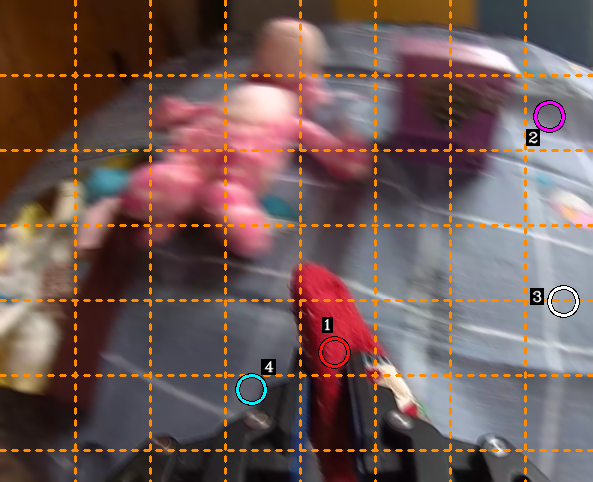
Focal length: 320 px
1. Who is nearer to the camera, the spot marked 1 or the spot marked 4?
spot marked 1
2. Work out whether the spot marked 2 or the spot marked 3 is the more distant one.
spot marked 2
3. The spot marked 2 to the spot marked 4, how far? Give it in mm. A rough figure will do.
506
